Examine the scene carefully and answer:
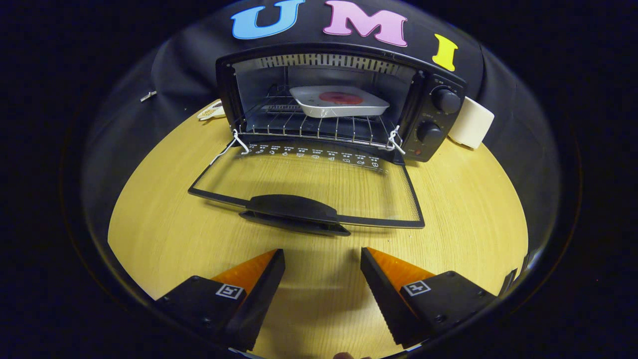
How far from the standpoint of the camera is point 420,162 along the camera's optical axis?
26.2cm

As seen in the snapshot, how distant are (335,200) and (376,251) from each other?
0.295ft

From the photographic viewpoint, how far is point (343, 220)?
147 mm

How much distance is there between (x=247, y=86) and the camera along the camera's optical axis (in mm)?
195

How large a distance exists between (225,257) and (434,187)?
317mm

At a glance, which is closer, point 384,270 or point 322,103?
point 384,270

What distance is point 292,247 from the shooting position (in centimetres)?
16.0

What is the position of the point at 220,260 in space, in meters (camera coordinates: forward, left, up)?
(0.139, 0.117, -0.096)

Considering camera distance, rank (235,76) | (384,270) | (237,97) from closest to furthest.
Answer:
1. (384,270)
2. (235,76)
3. (237,97)

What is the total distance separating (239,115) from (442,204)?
358 mm

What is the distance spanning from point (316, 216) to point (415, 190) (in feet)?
0.53

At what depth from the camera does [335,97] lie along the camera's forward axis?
230 millimetres

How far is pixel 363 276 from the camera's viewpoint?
0.456 feet

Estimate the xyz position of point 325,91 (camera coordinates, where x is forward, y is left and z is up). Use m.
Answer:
(0.247, -0.003, 0.193)

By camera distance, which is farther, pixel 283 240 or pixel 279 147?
pixel 279 147

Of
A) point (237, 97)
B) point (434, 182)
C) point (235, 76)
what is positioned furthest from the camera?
point (434, 182)

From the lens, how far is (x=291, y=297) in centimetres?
12.2

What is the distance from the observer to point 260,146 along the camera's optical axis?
0.880 feet

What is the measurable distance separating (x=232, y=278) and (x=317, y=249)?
97mm

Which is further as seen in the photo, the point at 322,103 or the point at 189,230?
the point at 322,103

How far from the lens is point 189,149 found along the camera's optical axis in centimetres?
27.4

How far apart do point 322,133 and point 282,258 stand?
197 millimetres

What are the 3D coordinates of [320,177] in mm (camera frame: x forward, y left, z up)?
(224, 4, 13)
